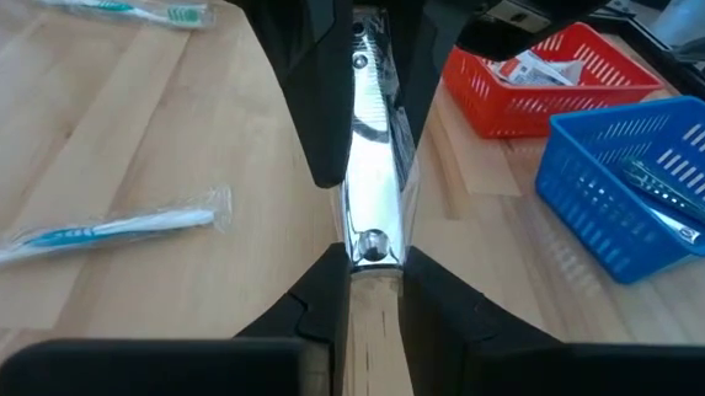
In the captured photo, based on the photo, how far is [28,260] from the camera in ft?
0.663

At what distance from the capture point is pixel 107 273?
8.04 inches

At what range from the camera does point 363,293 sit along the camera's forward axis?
0.723ft

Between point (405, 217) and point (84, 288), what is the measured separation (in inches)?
7.01

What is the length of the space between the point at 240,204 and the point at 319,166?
151 millimetres

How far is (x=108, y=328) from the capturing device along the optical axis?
0.186m

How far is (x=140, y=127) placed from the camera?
0.923ft

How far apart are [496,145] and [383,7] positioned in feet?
0.747

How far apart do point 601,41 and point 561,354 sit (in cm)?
42.1

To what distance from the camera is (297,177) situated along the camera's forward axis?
0.889 ft

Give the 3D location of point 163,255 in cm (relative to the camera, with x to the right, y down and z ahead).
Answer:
(-10.4, 3.1, 21.7)

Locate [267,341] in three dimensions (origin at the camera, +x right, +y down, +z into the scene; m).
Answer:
(-0.008, 0.014, 0.038)

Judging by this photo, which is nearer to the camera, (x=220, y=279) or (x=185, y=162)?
(x=220, y=279)

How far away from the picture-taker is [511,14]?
0.157 metres

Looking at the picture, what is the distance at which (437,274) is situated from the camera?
8.6cm

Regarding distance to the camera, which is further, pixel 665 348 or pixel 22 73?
pixel 22 73

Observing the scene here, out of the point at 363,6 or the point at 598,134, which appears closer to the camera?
the point at 363,6

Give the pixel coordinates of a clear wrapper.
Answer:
(367, 114)
